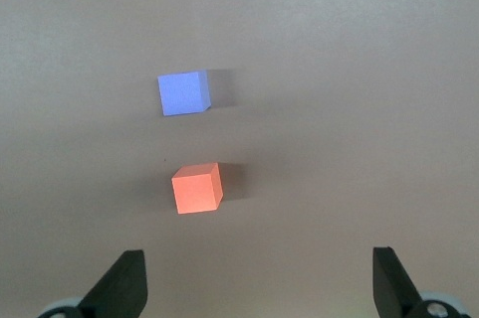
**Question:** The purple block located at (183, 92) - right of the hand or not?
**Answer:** no

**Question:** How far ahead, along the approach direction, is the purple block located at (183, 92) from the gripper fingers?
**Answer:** 410 mm or so.

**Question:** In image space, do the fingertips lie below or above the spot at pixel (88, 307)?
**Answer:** In the picture, the fingertips are above the spot at pixel (88, 307).

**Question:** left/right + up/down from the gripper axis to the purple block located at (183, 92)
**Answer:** It's 134 mm left and 45 mm up.

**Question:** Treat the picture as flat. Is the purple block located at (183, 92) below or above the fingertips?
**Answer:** In the picture, the purple block located at (183, 92) is above the fingertips.

